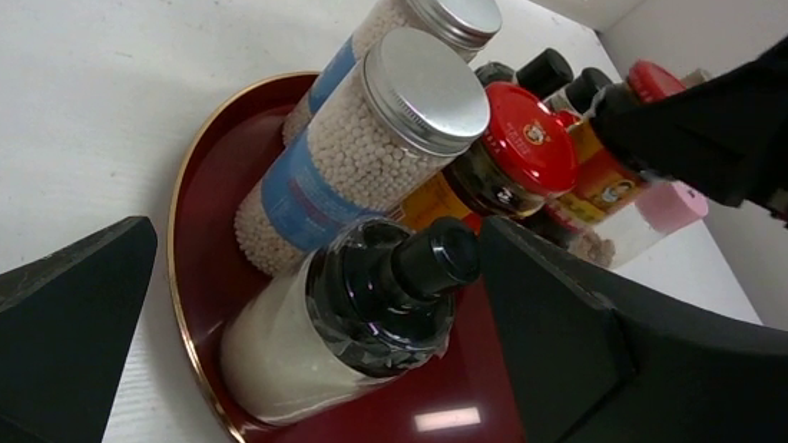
To be level with the black cap seen at <548, 73>, the gripper must still advance 165 millimeters.
The side offset from the fingertips to the red tray seen at <436, 437> works out to 64 millimeters to the right.
The black cap seen at <548, 73> is positioned to the gripper's right.
The distance between the camera and the red tray seen at <436, 437> comes out to 315 millimeters.
